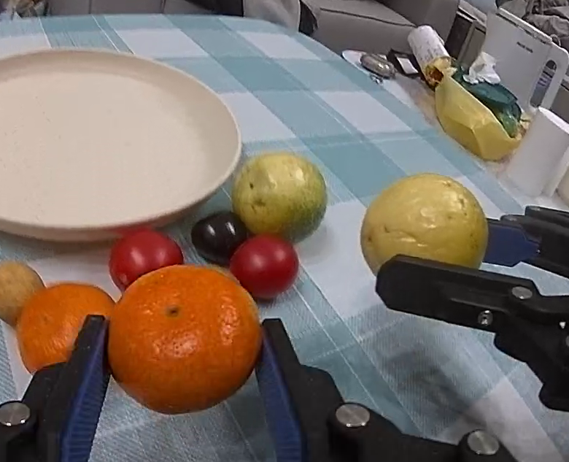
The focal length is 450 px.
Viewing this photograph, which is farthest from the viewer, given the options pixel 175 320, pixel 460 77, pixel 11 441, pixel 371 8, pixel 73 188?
pixel 371 8

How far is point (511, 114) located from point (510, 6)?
1.774 m

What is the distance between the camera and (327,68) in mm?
482

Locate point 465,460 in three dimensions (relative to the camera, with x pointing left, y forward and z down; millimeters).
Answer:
(-37, 73, 43)

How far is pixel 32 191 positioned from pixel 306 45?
41.3cm

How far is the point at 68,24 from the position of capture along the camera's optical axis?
391 mm

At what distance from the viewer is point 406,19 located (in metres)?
1.491

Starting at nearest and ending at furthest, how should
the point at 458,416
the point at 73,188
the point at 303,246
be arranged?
the point at 458,416 → the point at 73,188 → the point at 303,246

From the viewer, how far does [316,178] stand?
220mm

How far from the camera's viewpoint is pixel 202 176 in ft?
0.848

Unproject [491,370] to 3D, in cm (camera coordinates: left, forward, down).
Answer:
(-12.0, 22.6, 7.7)

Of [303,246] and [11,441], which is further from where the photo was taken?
[303,246]

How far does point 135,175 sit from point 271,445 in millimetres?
163

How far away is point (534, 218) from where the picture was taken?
0.638 ft

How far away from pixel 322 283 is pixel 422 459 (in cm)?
15.7

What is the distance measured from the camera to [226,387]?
0.107m

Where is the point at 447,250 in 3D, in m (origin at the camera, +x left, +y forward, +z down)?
(-0.057, 0.148, 0.007)

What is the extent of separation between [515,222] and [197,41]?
371 millimetres

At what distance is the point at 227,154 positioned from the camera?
26.0cm

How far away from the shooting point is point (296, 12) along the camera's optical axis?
1081 mm

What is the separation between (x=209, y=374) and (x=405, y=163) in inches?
11.91

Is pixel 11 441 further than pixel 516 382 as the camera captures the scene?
No

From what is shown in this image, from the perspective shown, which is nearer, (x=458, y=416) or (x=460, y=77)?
(x=458, y=416)
